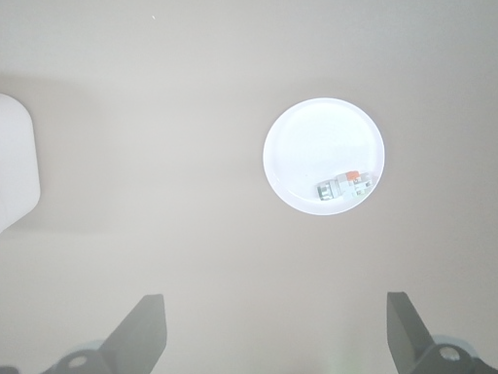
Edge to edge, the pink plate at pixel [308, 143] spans 0.187 metres.
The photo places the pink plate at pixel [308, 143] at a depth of 0.581 metres.
